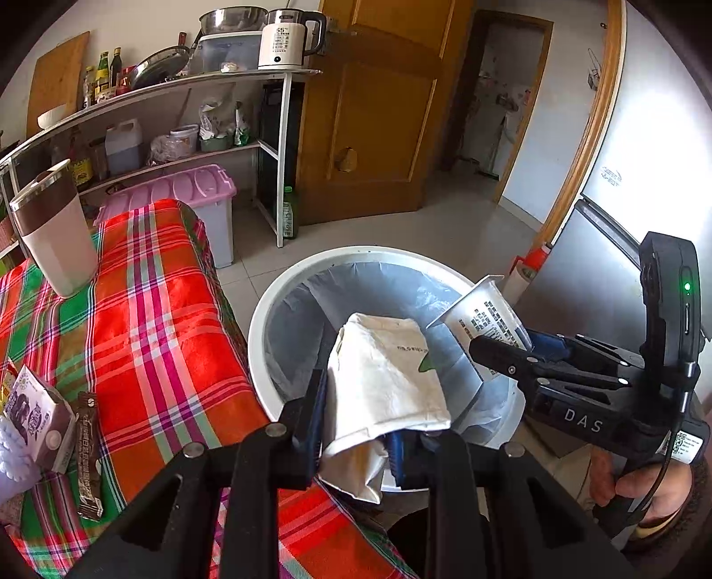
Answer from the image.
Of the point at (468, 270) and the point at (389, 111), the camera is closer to the point at (389, 111).
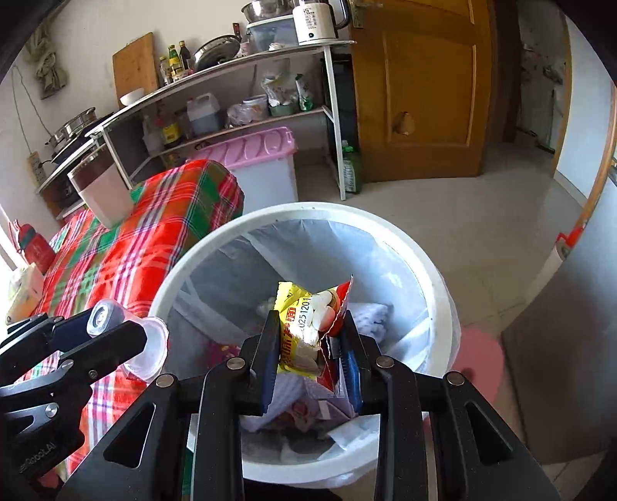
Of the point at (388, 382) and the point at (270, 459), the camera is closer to the point at (388, 382).
